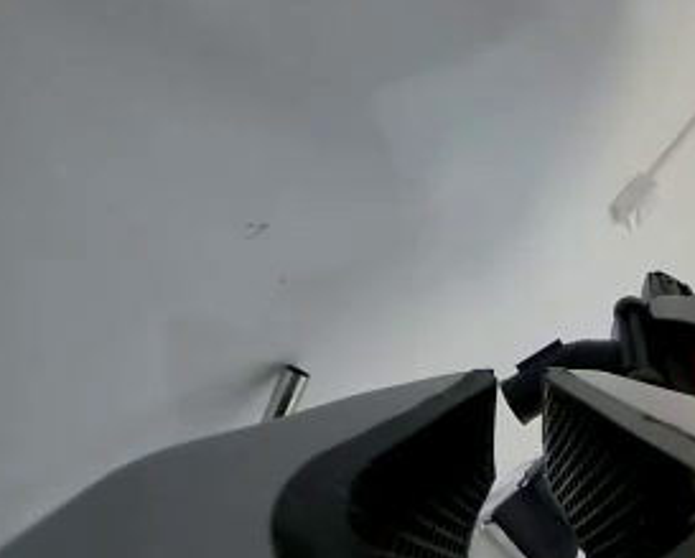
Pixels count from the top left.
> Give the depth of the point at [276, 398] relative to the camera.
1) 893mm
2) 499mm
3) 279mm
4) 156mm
2
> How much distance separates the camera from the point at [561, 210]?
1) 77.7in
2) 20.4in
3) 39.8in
2
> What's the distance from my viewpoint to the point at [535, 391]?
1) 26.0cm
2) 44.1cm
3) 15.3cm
1
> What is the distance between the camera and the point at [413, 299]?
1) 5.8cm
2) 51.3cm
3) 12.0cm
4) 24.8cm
2
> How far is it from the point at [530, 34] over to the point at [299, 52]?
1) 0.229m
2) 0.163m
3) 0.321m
1
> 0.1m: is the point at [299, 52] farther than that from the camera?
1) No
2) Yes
2
